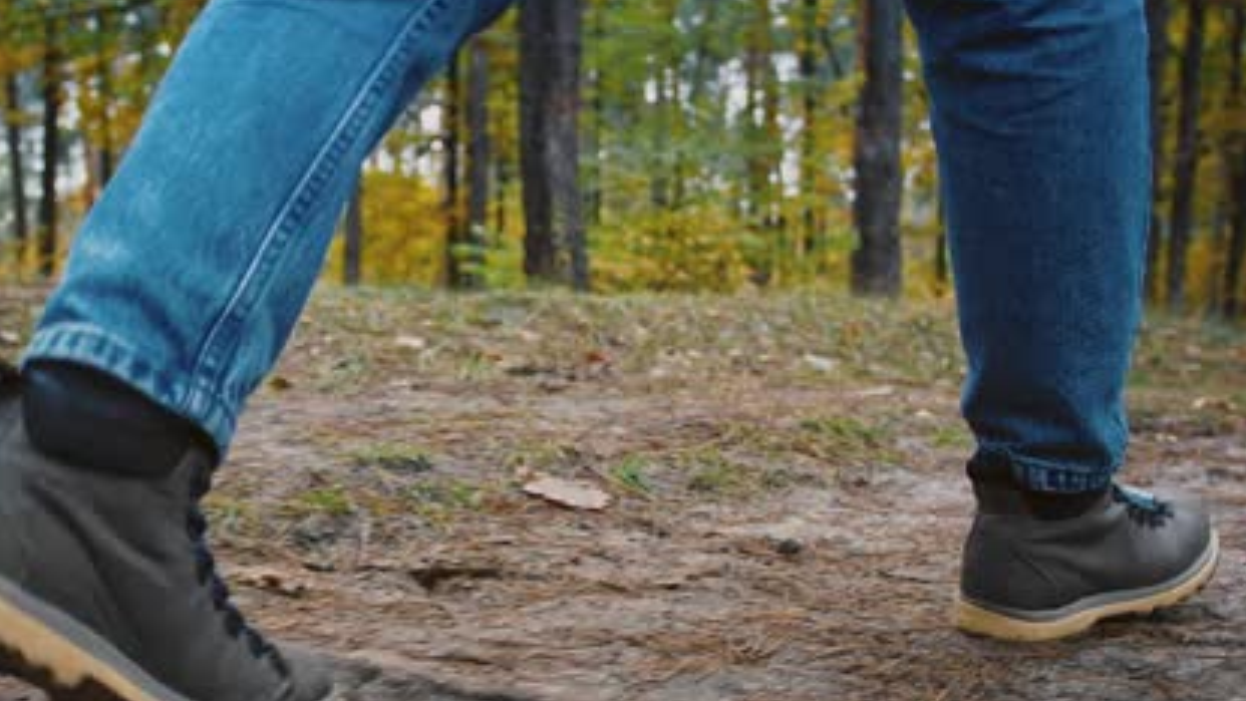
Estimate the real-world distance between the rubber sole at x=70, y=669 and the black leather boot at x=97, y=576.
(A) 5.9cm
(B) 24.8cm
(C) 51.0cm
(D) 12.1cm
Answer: A
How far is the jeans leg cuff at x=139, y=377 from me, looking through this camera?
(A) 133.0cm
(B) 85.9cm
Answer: B
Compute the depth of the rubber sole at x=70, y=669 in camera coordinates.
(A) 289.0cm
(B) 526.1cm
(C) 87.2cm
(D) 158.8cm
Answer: C
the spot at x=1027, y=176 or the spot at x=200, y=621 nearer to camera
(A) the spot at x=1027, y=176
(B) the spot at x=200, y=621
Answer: B
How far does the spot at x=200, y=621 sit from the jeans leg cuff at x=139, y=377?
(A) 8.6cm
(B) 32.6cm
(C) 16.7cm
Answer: C
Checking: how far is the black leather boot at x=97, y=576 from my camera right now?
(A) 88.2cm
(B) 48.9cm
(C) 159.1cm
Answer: A
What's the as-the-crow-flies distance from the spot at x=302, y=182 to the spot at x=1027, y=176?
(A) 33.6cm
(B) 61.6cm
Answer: B
